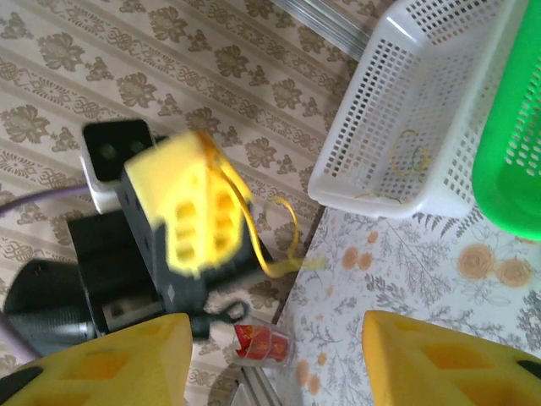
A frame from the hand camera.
How far off is the point at (290, 135) from whoever took this picture?
(A) 0.728 m (B) 0.411 m (C) 0.231 m
(A)
Estimate the distance from the camera to the point at (179, 197).
(A) 0.209 m (B) 0.333 m (C) 0.131 m
(C)
What's the distance from my viewpoint to the point at (238, 380)?
(A) 0.714 m (B) 1.118 m
(A)
Find the distance between the point at (259, 53) and the camera.
(A) 0.689 m (B) 0.387 m (C) 0.122 m (D) 0.217 m
(A)
Which is further into the scene, the point at (444, 309) or the point at (36, 251)?
(A) the point at (36, 251) (B) the point at (444, 309)
(A)
how far is the point at (36, 251) from the point at (259, 53) in real life
(A) 0.572 m (B) 0.364 m (C) 0.148 m (D) 0.232 m
(A)
What's the straight distance from the point at (444, 309) over to the point at (179, 197)?
(A) 0.101 m (B) 0.343 m (C) 0.186 m
(B)
